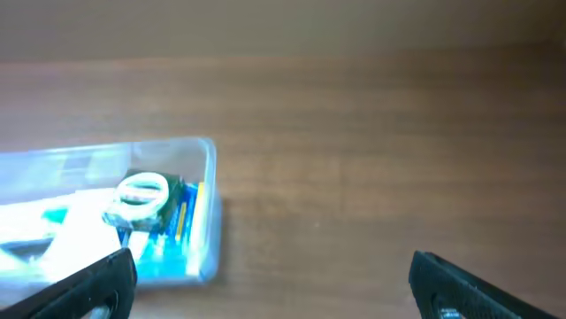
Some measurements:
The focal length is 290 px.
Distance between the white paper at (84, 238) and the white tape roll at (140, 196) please Straight line: 7.1 cm.
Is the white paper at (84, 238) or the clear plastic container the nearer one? That would be the white paper.
